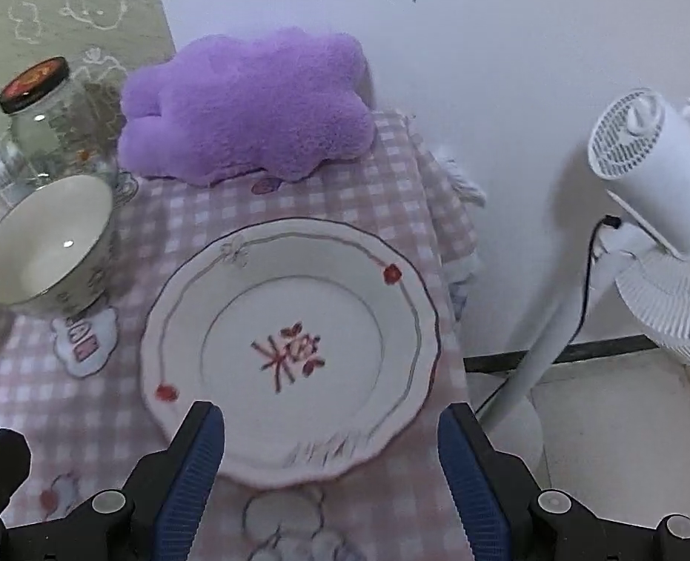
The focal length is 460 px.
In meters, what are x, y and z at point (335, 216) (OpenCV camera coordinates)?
(-0.007, -0.049, 0.352)

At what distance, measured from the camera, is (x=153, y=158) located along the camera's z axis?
14.35 inches

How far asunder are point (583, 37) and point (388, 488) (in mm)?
454

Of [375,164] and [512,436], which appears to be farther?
[512,436]

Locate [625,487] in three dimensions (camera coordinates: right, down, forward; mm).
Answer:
(649, 465, 826)

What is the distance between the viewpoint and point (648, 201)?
31.9 centimetres

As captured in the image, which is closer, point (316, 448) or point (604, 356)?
point (316, 448)

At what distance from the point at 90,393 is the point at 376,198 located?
261mm

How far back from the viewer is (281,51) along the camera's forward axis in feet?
1.092

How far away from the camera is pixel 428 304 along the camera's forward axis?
0.264m

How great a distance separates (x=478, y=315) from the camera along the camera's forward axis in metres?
0.790

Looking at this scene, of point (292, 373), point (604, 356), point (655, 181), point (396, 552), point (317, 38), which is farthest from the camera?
point (604, 356)

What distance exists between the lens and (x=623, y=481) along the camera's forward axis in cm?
83.5

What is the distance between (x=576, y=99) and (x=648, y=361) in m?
0.872

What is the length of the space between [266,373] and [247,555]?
11.2cm

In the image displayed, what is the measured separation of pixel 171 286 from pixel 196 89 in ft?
0.550

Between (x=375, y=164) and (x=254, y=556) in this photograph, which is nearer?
(x=254, y=556)

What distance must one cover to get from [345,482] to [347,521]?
2.3 centimetres

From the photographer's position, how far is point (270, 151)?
1.171 ft

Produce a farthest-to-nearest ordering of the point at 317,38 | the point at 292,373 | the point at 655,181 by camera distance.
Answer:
1. the point at 317,38
2. the point at 655,181
3. the point at 292,373

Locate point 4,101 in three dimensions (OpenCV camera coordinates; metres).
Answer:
(-0.281, -0.154, 0.281)

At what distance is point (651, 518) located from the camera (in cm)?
77.1

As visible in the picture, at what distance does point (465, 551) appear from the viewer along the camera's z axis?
206 millimetres
